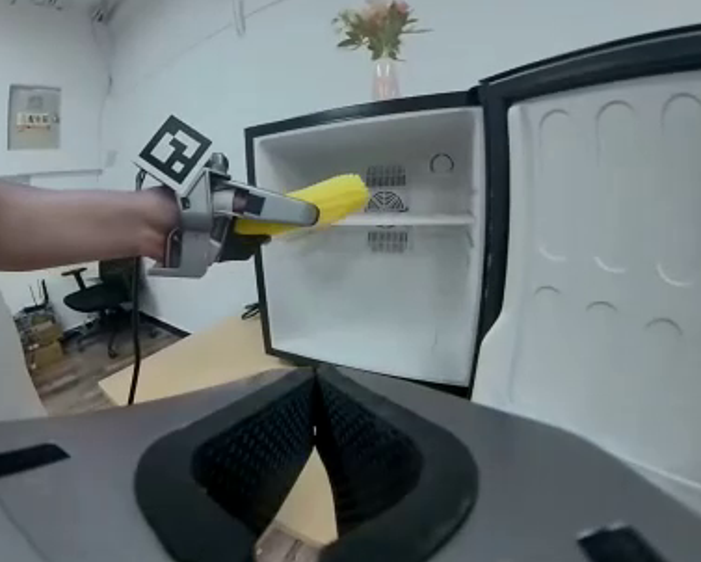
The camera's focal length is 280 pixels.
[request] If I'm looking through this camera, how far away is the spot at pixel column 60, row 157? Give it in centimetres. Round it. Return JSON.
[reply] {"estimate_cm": 147}
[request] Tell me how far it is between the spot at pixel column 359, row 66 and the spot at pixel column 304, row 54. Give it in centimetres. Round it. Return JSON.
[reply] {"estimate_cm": 30}
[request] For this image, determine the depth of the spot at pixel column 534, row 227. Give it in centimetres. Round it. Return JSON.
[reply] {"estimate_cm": 27}
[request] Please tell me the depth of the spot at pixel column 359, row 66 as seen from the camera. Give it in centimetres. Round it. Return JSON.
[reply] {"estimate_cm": 97}
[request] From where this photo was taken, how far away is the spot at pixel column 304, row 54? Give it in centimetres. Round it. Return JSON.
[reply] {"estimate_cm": 103}
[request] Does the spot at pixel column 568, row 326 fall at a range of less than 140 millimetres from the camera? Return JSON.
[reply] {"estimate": false}
